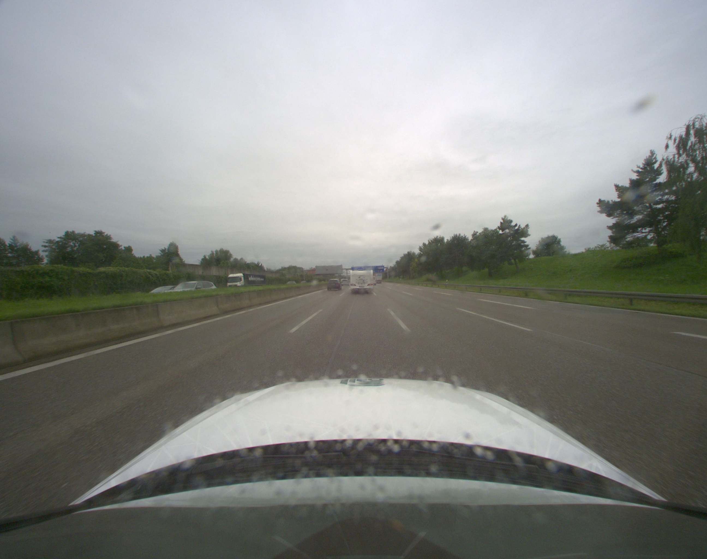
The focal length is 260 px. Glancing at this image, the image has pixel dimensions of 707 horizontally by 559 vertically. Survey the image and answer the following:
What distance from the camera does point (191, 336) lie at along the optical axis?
7485 millimetres

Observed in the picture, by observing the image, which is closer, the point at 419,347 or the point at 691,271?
the point at 419,347

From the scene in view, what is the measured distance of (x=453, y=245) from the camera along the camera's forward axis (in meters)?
69.5

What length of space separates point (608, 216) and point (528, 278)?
1242 cm

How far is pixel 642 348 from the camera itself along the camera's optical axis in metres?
5.58

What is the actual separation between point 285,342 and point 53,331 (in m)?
4.87

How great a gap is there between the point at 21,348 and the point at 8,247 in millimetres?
58944

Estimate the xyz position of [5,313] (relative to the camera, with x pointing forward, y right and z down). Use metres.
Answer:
(5.66, -7.55, 0.74)

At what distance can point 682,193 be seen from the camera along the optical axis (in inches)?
767

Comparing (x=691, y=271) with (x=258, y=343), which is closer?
(x=258, y=343)

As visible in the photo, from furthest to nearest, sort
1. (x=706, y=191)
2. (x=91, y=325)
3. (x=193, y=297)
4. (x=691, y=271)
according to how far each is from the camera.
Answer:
(x=691, y=271)
(x=706, y=191)
(x=193, y=297)
(x=91, y=325)

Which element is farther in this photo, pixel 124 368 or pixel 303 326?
pixel 303 326

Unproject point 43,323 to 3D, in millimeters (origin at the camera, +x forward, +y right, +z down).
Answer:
(5531, -6593, 932)

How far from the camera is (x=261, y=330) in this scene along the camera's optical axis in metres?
8.15

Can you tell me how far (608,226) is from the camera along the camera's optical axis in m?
27.7

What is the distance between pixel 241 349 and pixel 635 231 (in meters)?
37.0

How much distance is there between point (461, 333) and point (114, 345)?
29.9ft

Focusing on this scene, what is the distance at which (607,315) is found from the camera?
1029cm

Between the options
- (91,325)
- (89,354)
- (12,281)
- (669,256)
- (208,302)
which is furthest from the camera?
(12,281)

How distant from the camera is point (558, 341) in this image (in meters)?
6.37

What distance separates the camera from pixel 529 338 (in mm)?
6690

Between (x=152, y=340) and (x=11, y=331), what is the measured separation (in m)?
2.32

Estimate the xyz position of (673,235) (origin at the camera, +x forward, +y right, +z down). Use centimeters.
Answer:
(1882, 2238, -294)
